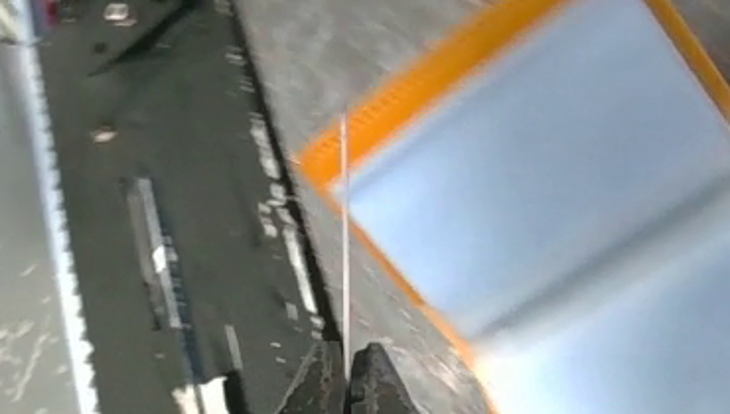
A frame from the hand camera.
Point (308,330) or point (56,407), which one's closer? -> Point (308,330).
distance camera point (184,397)
Measure in mm. Roughly is fine. -> 322 millimeters.
Please tell me the depth of point (610,66) as seen from the camera. Measure in mm. Roughly is fine. -> 215 millimeters.
Straight-line distance, point (308,330) to point (184,397)? Measure in mm. Roughly is fine. -> 61 millimeters.
